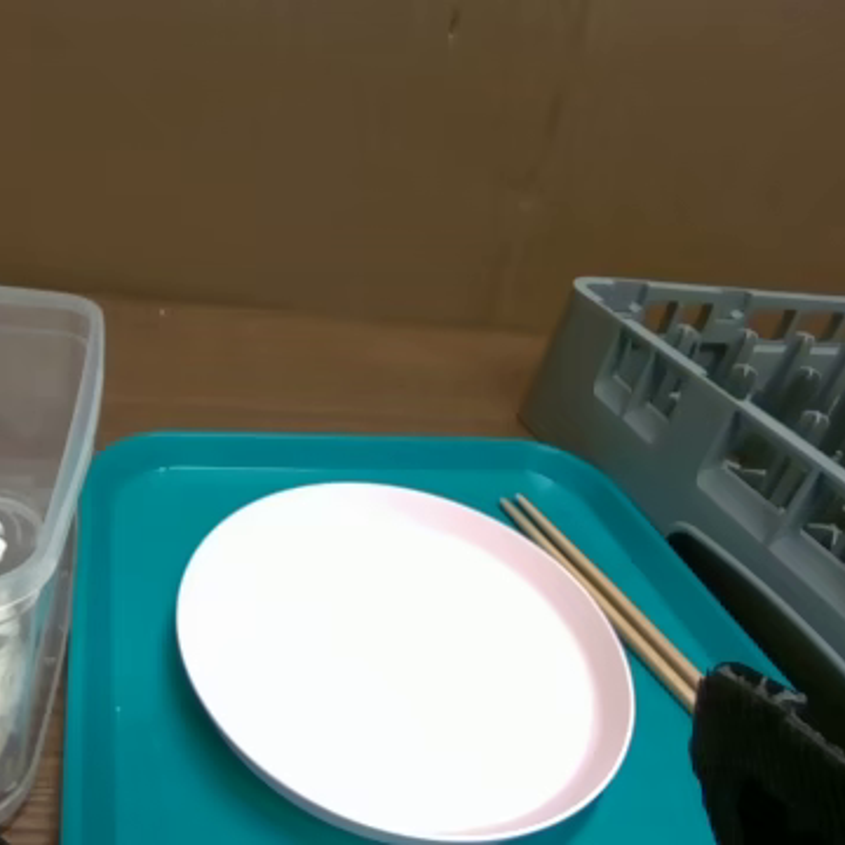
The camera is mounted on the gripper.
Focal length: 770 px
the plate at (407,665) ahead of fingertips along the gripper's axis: 0.169 meters.
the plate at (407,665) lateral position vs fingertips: 0.031 meters to the right.
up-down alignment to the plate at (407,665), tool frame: 0.156 meters down.
